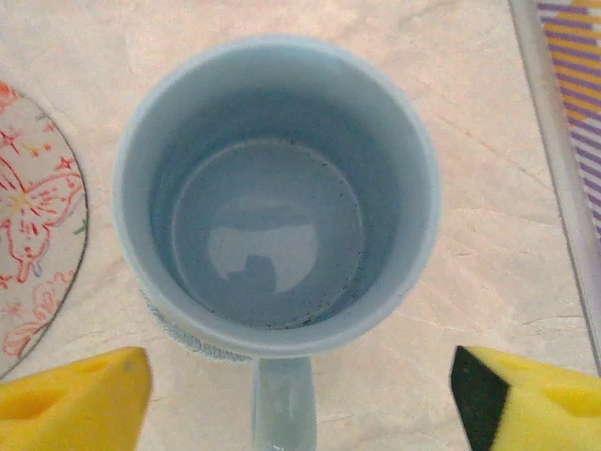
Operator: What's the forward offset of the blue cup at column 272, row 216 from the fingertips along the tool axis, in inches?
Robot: 4.1in
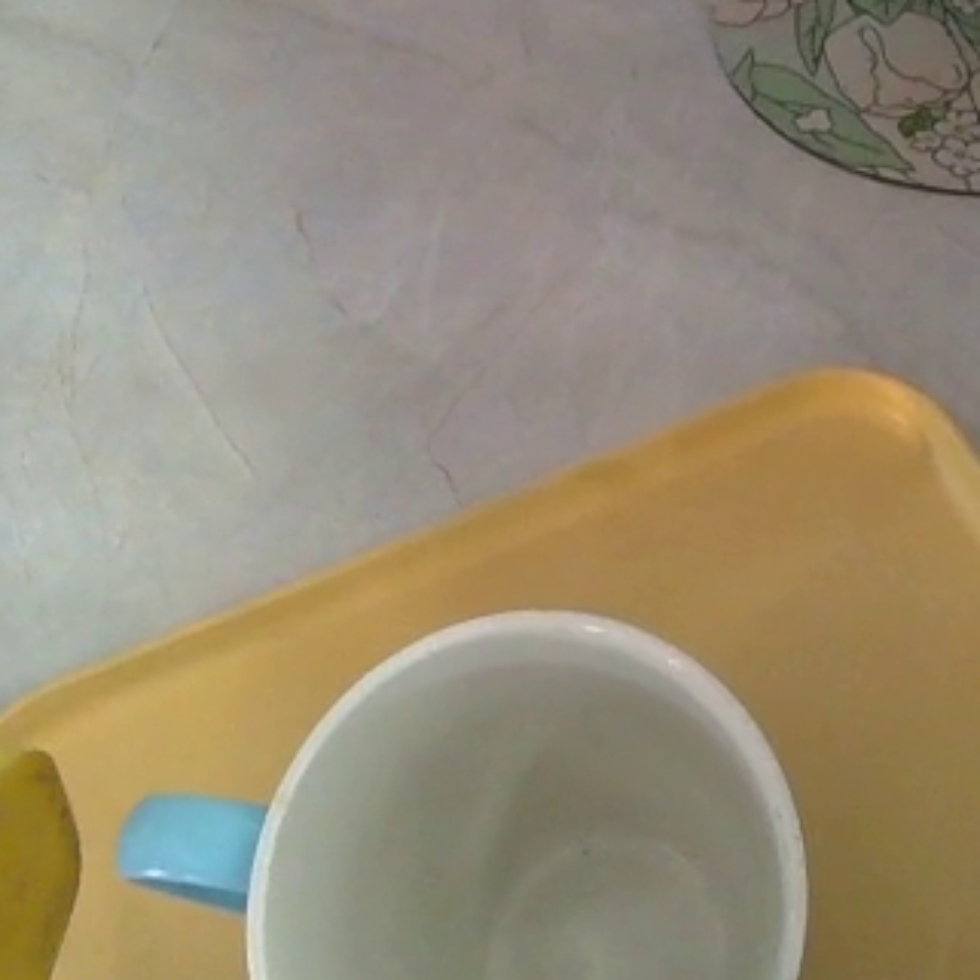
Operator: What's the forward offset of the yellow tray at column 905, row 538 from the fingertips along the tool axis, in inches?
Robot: 7.4in
